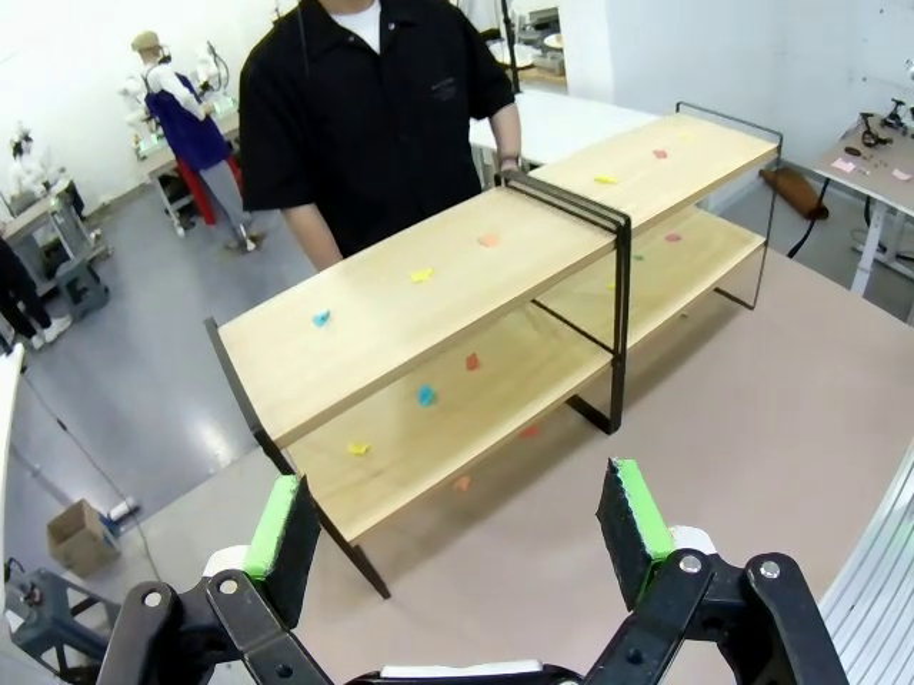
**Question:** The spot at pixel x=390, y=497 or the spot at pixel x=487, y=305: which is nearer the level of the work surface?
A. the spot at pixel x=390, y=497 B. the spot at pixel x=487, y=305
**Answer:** A

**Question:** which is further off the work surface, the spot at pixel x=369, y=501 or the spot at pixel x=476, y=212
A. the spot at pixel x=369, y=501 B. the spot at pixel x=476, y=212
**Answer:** B

